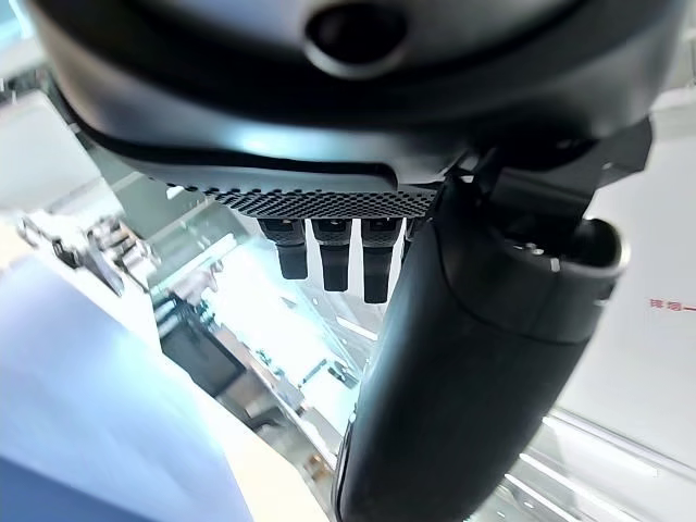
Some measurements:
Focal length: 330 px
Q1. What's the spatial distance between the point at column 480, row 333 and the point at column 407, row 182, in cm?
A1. 3.4 cm

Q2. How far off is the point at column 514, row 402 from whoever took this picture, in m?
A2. 0.073 m

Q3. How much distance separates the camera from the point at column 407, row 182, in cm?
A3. 6.7 cm

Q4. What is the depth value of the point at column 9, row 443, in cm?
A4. 12.1 cm

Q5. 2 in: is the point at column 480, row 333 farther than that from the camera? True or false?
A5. true

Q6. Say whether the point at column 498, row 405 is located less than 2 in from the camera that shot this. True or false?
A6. false

